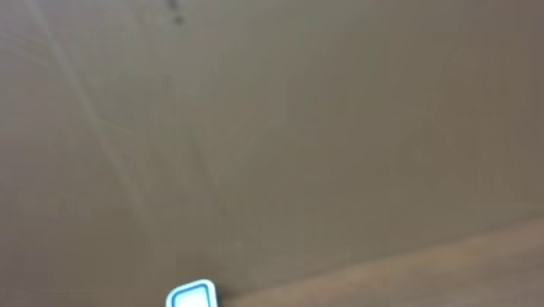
Hey, which is nearer the camera, the spot at (75, 14) or the spot at (156, 186)?
spot at (75, 14)
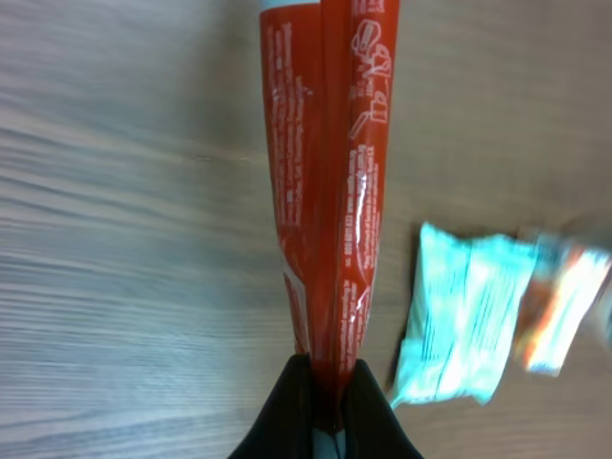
Hey, which is nearer the camera, the spot at (320, 341) or the spot at (436, 153)?
spot at (320, 341)
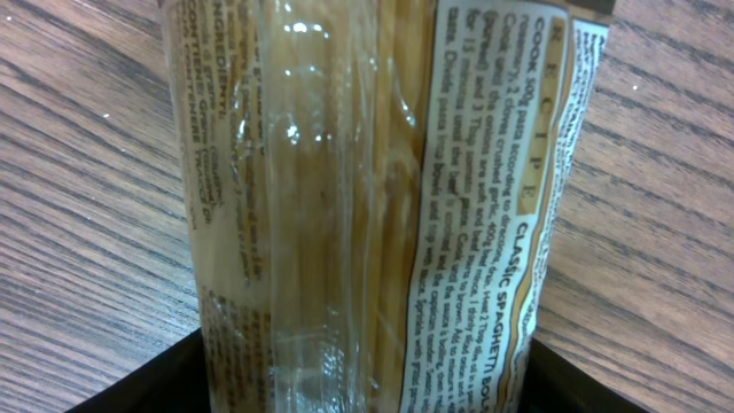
Hey, which is nearer the camera, the spot at (240, 160) or the spot at (120, 132)?
spot at (240, 160)
